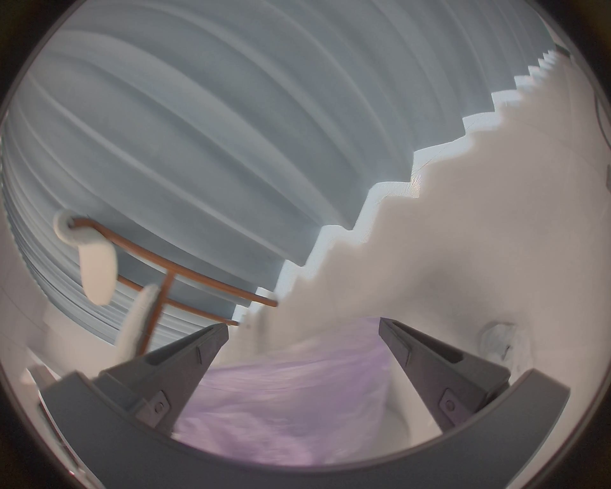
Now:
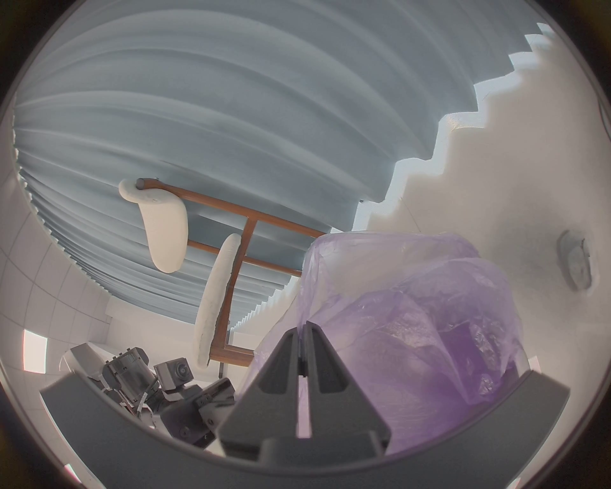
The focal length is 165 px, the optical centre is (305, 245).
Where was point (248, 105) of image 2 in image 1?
[172, 162]
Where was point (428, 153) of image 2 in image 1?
[350, 224]
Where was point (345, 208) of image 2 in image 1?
[269, 267]
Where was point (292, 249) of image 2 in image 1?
[219, 298]
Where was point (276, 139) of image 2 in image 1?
[193, 201]
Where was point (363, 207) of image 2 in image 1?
[288, 268]
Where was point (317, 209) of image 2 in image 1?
[238, 266]
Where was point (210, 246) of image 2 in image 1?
[136, 285]
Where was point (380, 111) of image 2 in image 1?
[299, 183]
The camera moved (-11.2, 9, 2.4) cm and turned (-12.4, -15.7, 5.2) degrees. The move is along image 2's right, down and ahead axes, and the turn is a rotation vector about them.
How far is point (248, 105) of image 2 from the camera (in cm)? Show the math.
In image 1: (172, 162)
Lens distortion: too large to triangulate
Depth ~ 30.6 cm
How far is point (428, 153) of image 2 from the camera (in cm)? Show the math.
In image 1: (350, 224)
Lens distortion: too large to triangulate
Depth ~ 36.6 cm
